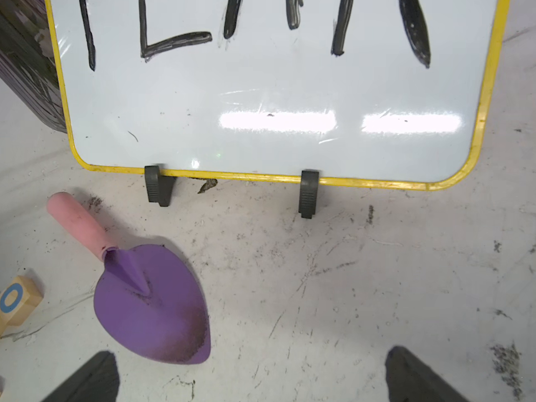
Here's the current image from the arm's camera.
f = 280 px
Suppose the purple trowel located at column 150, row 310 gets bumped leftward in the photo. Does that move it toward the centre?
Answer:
no
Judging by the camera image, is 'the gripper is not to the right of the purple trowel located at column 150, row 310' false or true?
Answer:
false
